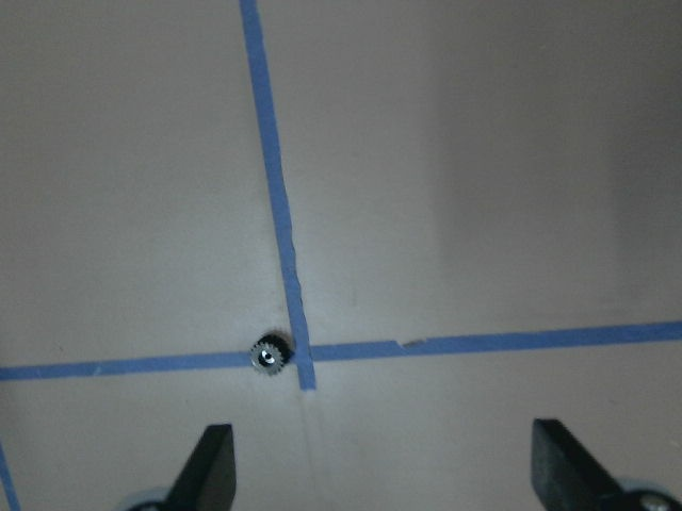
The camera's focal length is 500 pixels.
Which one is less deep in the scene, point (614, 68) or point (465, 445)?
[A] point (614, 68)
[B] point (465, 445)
[A] point (614, 68)
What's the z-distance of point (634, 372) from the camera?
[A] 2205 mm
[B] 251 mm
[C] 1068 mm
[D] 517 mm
[B] 251 mm
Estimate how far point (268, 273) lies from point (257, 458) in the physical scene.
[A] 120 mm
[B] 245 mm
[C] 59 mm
[A] 120 mm
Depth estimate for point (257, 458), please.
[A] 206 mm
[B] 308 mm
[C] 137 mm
[B] 308 mm
